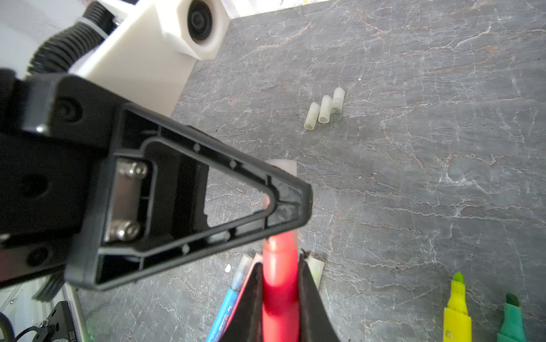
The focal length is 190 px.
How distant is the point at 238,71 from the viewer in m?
0.439

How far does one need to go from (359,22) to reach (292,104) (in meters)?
0.182

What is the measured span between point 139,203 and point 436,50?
34.9cm

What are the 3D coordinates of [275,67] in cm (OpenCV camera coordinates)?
(-0.8, -17.9, 38.3)

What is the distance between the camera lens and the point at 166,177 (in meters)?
0.085

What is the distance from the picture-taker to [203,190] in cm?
10.8

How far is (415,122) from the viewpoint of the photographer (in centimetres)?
22.3

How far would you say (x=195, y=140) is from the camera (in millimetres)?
79

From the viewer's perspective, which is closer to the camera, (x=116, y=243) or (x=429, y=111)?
(x=116, y=243)

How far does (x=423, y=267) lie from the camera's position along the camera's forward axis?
0.168 m

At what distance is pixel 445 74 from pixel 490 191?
139 mm

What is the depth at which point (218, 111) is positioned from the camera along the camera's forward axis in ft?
1.331

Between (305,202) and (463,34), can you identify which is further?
(463,34)

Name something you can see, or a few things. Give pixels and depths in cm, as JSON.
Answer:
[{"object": "pink pen", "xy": [280, 266], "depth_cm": 7.8}]

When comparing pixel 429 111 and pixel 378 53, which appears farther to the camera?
pixel 378 53

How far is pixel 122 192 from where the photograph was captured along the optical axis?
0.242 ft

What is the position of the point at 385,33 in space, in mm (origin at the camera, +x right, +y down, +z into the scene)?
(163, -190, 301)

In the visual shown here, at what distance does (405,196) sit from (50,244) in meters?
0.243
